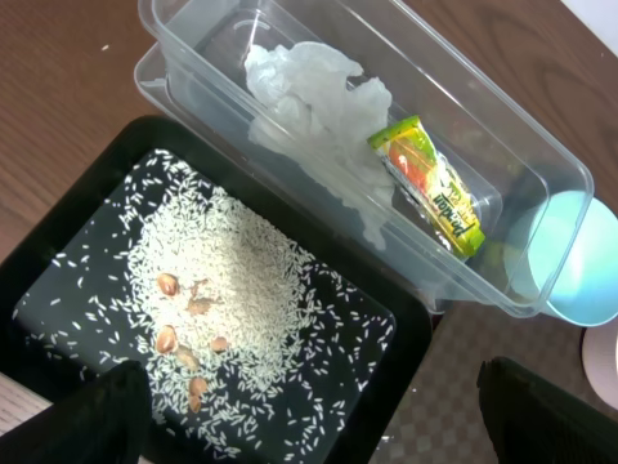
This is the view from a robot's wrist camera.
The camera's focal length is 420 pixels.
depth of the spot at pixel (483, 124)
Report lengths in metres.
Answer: 0.330
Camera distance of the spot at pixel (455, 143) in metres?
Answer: 0.367
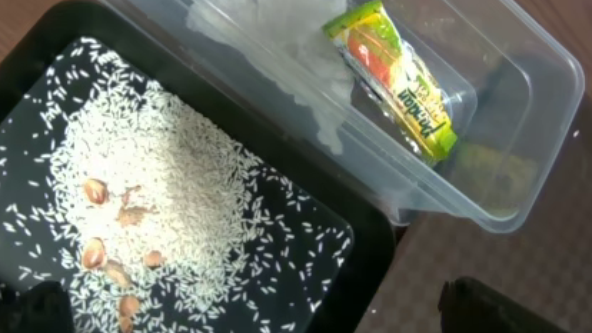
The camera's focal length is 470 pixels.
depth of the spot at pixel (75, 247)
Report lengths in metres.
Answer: 0.286
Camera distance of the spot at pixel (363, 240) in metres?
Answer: 0.355
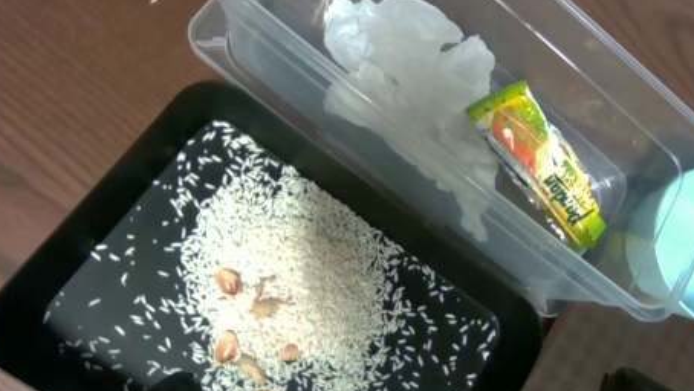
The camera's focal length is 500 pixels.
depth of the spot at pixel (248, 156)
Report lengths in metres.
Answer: 0.333
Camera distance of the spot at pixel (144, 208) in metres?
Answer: 0.313
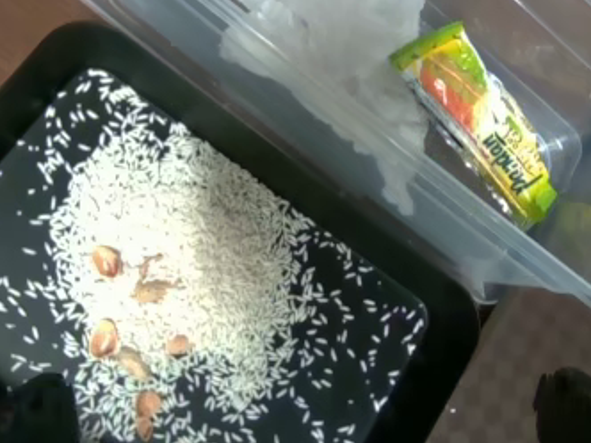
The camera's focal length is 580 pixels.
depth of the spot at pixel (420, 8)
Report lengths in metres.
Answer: 0.348
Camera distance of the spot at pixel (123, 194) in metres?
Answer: 0.310
